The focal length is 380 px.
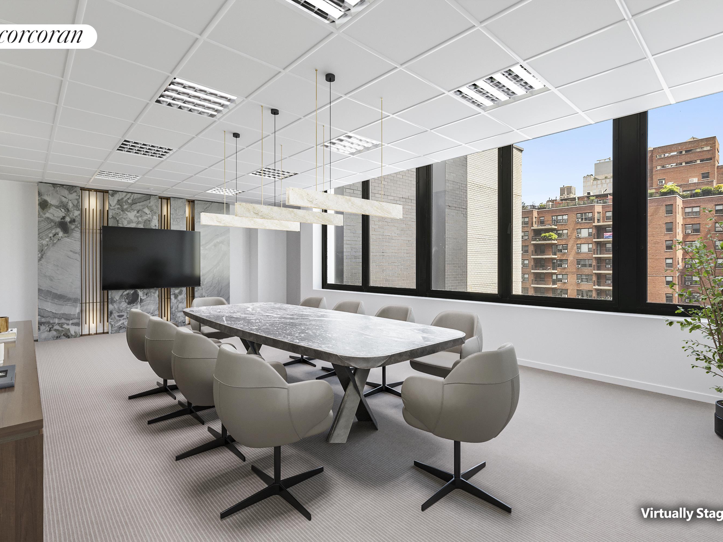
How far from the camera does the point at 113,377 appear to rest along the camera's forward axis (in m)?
4.79

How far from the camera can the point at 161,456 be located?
277 centimetres

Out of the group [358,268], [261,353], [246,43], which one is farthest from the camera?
[358,268]

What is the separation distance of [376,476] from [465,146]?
4.08 metres

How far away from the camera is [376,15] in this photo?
2.45 meters

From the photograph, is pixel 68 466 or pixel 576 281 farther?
pixel 576 281

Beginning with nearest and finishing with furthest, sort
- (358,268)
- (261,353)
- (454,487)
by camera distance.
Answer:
(454,487)
(261,353)
(358,268)

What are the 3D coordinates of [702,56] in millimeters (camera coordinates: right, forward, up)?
(2522, 2784, 1584)

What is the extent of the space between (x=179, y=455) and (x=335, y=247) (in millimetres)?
6411

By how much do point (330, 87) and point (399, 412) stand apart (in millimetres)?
3034

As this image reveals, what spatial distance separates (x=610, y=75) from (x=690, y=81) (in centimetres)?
70

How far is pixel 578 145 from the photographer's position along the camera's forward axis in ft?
15.9

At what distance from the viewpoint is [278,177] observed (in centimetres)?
669

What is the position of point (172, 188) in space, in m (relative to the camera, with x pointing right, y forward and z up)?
(-3.73, 7.57, 1.63)

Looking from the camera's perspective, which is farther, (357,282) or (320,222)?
(357,282)

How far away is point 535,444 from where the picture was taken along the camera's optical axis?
115 inches

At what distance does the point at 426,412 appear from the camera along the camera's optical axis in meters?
2.19

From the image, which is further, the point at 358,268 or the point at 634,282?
the point at 358,268

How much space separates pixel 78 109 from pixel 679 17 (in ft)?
16.3

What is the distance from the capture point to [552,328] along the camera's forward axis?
479 centimetres

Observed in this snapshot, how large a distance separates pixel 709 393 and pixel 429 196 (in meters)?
4.39

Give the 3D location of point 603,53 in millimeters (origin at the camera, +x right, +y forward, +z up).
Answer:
(1792, 2798, 1614)

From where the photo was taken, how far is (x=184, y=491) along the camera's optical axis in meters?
2.34
